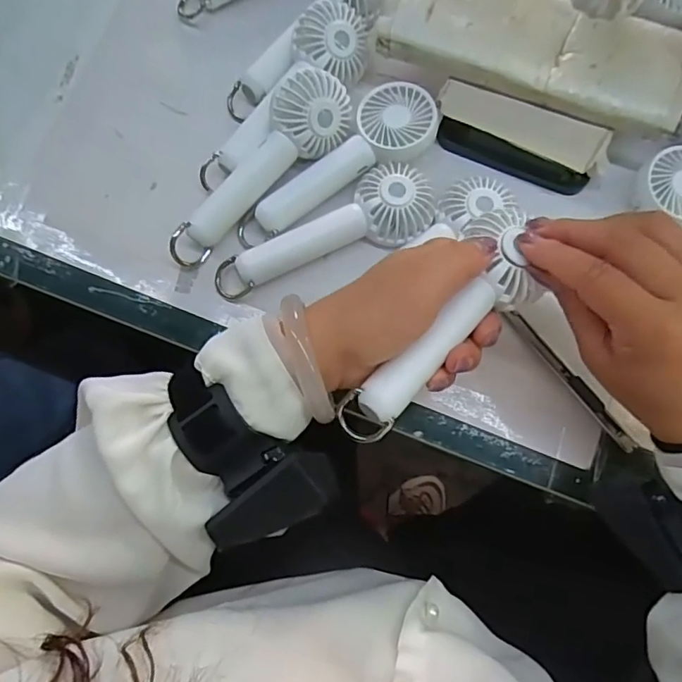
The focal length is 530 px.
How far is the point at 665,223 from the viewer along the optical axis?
25.5 cm

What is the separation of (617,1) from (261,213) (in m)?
0.25

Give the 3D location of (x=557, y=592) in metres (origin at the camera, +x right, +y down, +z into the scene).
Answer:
(0.251, 0.291, 0.611)

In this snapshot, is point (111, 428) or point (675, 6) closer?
point (111, 428)

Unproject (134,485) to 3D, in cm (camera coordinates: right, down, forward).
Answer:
(-10.1, 7.0, 25.8)

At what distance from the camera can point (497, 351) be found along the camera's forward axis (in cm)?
37.5

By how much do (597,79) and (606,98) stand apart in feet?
0.05

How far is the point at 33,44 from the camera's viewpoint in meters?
0.41

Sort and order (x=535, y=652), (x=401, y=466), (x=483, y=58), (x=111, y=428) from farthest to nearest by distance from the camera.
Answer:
(x=401, y=466) → (x=535, y=652) → (x=483, y=58) → (x=111, y=428)

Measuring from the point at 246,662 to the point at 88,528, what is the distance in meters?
0.12

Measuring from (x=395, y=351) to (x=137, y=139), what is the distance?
0.917 ft

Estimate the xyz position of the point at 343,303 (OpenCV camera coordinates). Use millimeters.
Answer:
(1, -19, 266)

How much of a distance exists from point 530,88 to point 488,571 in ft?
1.81

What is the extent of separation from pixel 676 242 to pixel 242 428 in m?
0.23

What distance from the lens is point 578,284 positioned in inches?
10.20

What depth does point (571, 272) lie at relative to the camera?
261 mm

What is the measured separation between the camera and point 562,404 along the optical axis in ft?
1.19

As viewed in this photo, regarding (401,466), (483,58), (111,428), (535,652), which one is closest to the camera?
(111,428)

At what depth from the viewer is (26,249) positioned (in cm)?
38.5

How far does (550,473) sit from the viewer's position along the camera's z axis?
0.35 m

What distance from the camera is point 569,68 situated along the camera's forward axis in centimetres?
36.2

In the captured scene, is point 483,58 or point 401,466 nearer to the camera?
point 483,58
